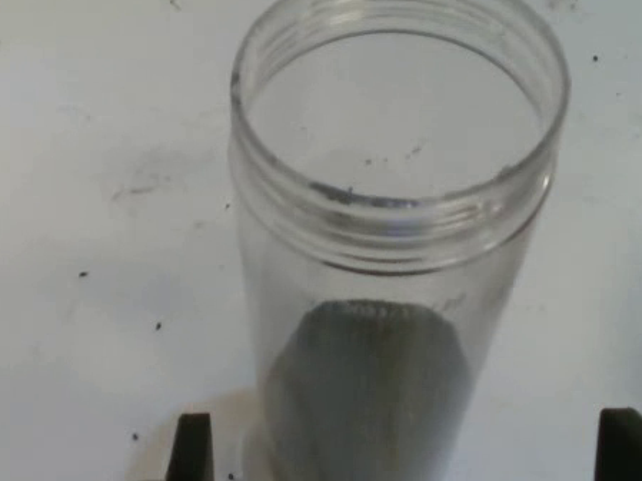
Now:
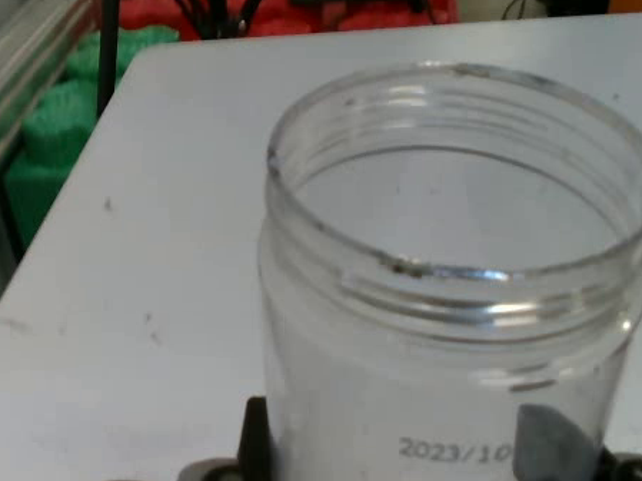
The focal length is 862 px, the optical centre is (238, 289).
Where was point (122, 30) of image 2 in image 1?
out of view
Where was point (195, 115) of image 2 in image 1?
out of view
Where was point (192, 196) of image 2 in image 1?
out of view
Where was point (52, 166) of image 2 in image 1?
out of view
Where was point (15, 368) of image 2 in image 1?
[32, 32]
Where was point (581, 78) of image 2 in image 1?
out of view
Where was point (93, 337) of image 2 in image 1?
[110, 1]
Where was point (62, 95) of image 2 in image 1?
out of view
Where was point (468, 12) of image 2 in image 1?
out of view
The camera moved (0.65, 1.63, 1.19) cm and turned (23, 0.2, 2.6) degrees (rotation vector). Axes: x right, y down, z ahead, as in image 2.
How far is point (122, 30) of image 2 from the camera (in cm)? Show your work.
Same point in image 1: out of view, so can't triangulate
Estimated depth: about 101.2 cm
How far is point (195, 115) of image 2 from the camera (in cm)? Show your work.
Same point in image 1: out of view, so can't triangulate
Estimated depth: about 67.3 cm
